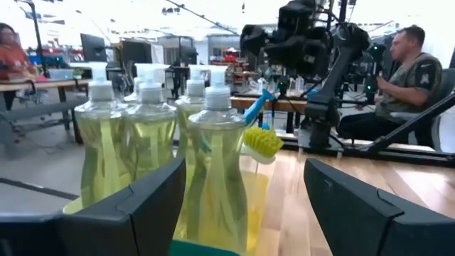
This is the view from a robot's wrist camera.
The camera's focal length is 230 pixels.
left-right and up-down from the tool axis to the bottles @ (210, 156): left: 31mm; down: 56mm
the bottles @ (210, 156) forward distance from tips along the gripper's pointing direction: 127mm
